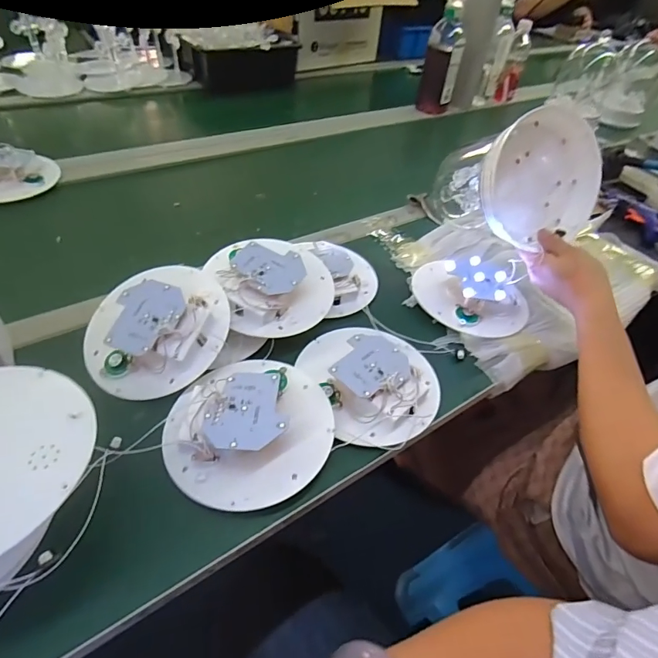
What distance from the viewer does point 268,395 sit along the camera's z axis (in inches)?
15.42

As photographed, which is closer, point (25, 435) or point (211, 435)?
point (25, 435)

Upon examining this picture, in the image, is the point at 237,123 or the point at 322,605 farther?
the point at 237,123

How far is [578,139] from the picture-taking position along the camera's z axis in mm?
504

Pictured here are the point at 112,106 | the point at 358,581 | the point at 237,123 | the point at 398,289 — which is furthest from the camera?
the point at 358,581

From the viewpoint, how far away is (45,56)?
0.926m

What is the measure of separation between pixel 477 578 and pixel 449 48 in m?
1.067

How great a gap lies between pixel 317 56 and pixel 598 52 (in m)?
0.664

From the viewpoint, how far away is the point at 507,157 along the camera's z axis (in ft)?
1.589

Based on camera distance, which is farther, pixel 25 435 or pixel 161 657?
pixel 161 657

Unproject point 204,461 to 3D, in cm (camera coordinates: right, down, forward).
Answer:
(-10.6, 11.3, 37.0)

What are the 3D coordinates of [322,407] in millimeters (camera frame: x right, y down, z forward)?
(-6, 75, 416)

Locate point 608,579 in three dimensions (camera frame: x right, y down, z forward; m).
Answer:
(0.316, 0.283, 0.490)

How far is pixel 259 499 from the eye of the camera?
356mm

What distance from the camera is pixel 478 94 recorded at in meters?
1.088

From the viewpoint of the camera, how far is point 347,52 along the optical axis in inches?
46.84

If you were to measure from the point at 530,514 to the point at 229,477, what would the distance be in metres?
0.418

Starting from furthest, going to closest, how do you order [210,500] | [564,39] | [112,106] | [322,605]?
[564,39]
[112,106]
[322,605]
[210,500]

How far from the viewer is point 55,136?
3.040 ft

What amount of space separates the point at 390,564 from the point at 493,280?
1.136 metres

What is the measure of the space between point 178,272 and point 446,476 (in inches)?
18.82

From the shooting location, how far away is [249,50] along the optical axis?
99.1 centimetres

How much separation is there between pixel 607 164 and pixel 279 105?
2.548 ft
